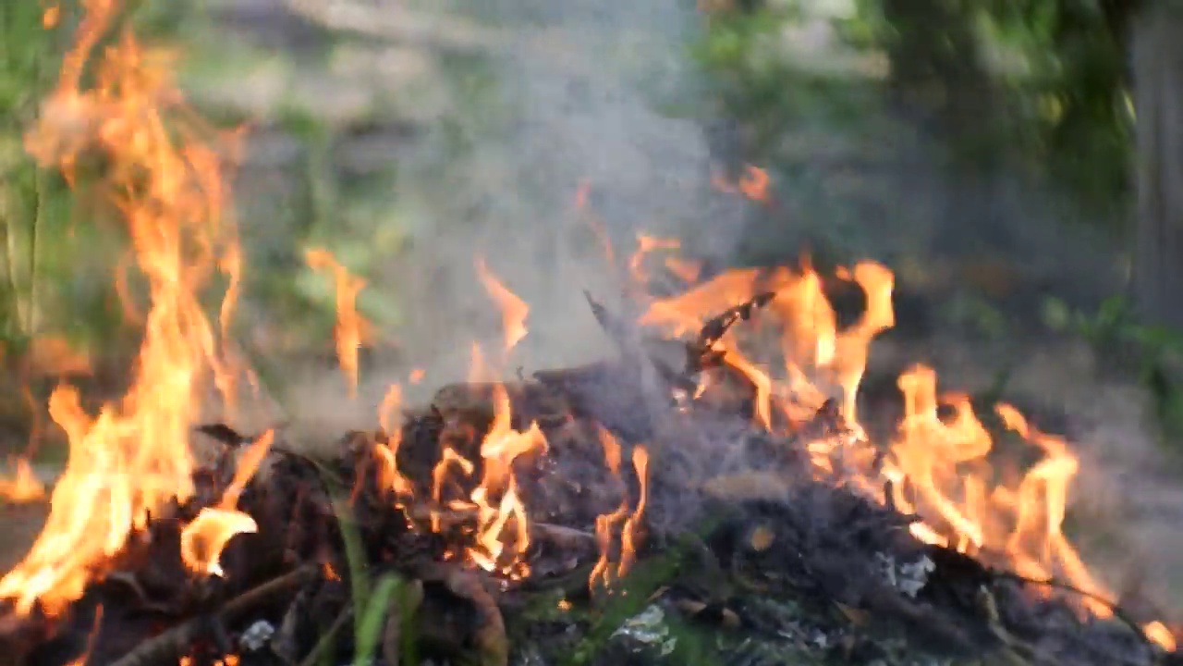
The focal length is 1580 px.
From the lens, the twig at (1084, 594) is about 1.24 meters away.
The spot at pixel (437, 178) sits 1.81 meters from the camera.
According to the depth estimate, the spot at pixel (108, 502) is 1.35 meters from the camera.
